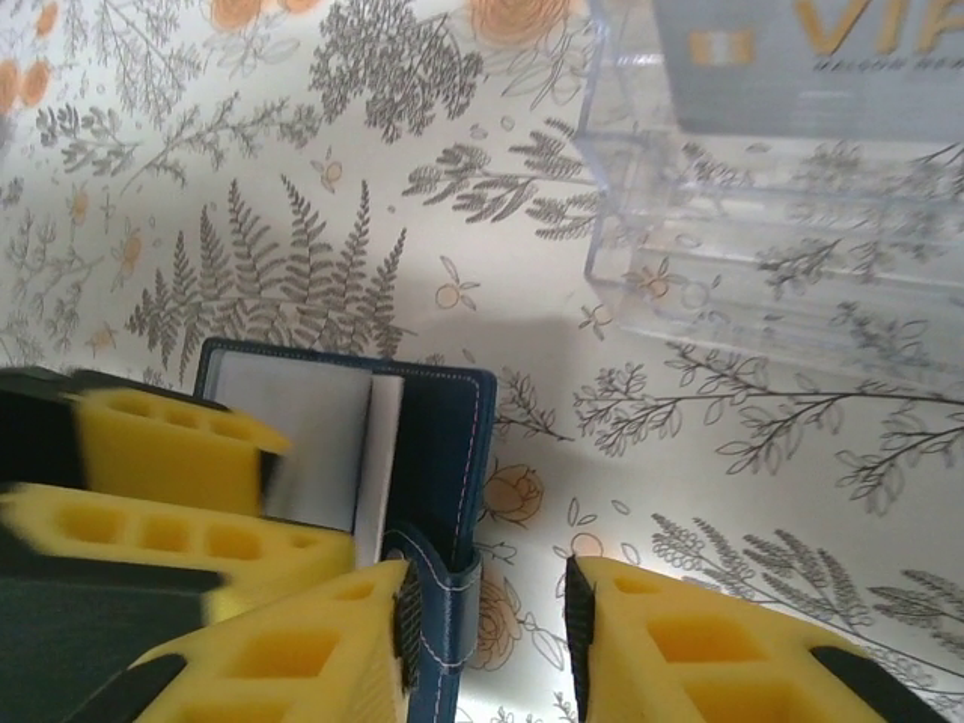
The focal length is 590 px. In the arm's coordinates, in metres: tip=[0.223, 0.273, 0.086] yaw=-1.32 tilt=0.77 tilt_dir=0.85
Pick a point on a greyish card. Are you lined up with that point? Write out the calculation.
Greyish card: pixel (799, 68)
Going straight down, the gripper lands at: (622, 535)
Gap right in the picture ≈ 0.052 m
Gap up in the picture ≈ 0.090 m
Picture right, in the arm's axes = (cos(yaw), sin(yaw)) = (cos(-1.32), sin(-1.32)) = (0.248, -0.969)
Picture up, in the arm's axes = (-sin(yaw), cos(yaw)) = (0.969, 0.248)
Move = gap right × picture right + gap up × picture up = 0.052 × (0.248, -0.969) + 0.090 × (0.969, 0.248) = (0.100, -0.028) m
Goal = tip + move = (0.223, 0.273) + (0.100, -0.028) = (0.323, 0.245) m
Distance to move = √(0.100² + (-0.028)²) = 0.104 m
Lined up (within 0.02 m)? 0.104 ≥ 0.02, so no
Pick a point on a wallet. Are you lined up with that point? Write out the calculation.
Wallet: pixel (446, 417)
Going straight down, the gripper lands at: (622, 535)
Gap right in the picture ≈ -0.032 m
Gap up in the picture ≈ 0.031 m
Picture right, in the arm's axes = (cos(yaw), sin(yaw)) = (cos(-1.32), sin(-1.32)) = (0.248, -0.969)
Picture up, in the arm's axes = (-sin(yaw), cos(yaw)) = (0.969, 0.248)
Move = gap right × picture right + gap up × picture up = -0.032 × (0.248, -0.969) + 0.031 × (0.969, 0.248) = (0.022, 0.039) m
Goal = tip + move = (0.223, 0.273) + (0.022, 0.039) = (0.245, 0.312) m
Distance to move = √(0.022² + 0.039²) = 0.045 m
Lined up (within 0.02 m)? 0.045 ≥ 0.02, so no
